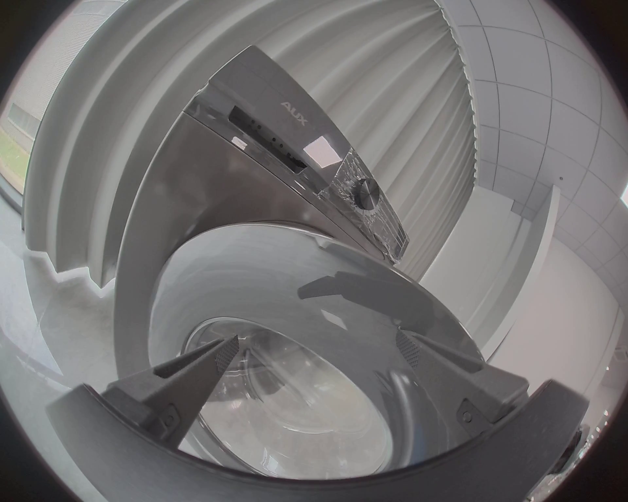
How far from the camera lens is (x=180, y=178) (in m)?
0.160

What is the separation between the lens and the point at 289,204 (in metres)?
0.245

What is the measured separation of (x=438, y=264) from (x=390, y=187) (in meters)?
1.888

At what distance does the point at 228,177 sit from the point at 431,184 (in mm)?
1530

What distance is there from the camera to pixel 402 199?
1061mm

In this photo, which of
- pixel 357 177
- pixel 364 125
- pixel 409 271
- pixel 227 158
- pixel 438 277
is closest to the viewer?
pixel 227 158

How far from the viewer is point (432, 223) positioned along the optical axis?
4.973 ft

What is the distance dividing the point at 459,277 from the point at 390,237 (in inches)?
98.40

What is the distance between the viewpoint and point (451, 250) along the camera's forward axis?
82.53 inches

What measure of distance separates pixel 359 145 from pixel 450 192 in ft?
4.681

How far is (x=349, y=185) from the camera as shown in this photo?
0.895ft

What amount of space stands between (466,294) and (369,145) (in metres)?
2.476

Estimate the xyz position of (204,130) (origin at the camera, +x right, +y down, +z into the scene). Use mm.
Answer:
(-123, -137, 147)

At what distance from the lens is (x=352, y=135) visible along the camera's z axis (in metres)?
0.686

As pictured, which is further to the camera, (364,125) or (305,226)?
(364,125)

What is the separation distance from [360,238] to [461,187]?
7.338ft

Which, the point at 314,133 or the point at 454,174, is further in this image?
the point at 454,174

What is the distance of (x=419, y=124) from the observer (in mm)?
812

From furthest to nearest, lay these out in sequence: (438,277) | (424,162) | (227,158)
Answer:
(438,277)
(424,162)
(227,158)

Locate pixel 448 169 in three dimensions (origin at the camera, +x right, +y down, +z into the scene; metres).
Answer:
(1.267, -0.762, 1.228)

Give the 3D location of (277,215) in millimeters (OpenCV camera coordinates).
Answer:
(-53, -52, 246)

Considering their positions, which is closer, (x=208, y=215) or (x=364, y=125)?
(x=208, y=215)

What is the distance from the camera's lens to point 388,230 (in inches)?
15.34
